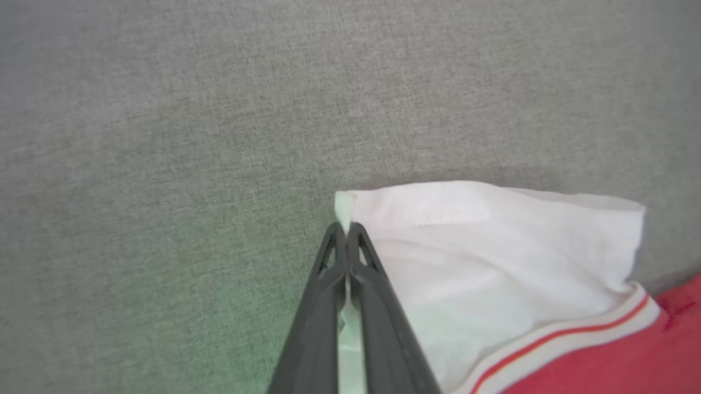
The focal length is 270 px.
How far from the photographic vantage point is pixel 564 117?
0.523 feet

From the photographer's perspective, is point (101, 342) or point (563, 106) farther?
point (563, 106)

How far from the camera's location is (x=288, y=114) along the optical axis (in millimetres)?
142

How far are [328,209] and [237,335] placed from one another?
0.08 m

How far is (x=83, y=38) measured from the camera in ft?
0.45

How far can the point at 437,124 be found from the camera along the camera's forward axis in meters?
0.15

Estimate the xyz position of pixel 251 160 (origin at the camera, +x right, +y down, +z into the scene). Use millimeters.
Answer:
(-50, -14, 137)

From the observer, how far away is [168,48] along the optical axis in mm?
140

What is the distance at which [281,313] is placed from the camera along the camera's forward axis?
0.434ft

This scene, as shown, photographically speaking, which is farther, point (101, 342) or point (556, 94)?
point (556, 94)

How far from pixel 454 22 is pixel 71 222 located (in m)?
0.24

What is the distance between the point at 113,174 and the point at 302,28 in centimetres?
12.6

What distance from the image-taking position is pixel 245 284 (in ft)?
0.43

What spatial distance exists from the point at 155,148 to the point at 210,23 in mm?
74

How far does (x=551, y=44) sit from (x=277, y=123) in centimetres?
17.8

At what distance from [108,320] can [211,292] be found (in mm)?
52

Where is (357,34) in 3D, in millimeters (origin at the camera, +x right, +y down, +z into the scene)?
(4, -87, 152)

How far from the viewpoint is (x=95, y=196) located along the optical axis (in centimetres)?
12.9

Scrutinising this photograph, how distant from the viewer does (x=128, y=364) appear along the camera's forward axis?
0.12m

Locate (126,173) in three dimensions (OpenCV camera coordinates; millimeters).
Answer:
(-112, -6, 131)
